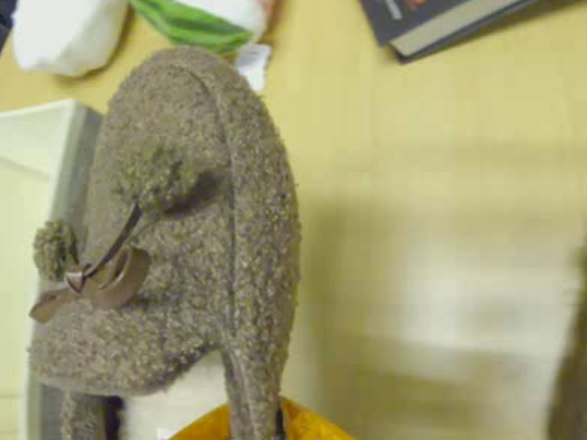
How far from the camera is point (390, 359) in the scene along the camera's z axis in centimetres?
31.4

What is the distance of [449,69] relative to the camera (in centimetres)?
36.3

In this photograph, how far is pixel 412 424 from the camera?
0.962 ft

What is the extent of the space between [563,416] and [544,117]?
0.810ft

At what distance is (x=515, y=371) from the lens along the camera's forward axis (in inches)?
10.99

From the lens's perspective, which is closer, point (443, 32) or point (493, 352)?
point (493, 352)

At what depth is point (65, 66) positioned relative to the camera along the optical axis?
46.1 centimetres

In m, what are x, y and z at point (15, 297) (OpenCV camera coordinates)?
(-0.271, 0.091, 0.413)

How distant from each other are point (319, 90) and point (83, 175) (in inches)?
8.67

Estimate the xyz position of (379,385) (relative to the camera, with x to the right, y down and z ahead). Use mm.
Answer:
(59, 131, 311)

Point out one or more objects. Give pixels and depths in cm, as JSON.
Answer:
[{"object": "counter", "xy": [473, 139], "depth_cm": 33.9}]

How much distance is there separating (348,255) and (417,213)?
60 mm

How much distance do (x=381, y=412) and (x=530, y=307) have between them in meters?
0.129

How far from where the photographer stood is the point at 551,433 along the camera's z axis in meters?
0.255

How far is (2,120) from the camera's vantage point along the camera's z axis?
0.291m

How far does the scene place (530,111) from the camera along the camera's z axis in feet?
1.076

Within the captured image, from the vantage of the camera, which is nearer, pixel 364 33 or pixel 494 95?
pixel 494 95

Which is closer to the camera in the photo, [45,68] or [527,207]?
[527,207]
